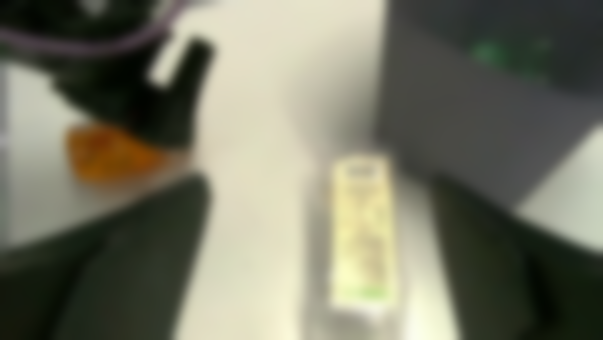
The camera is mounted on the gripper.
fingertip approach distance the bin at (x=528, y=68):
15.0 centimeters
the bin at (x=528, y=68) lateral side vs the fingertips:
right
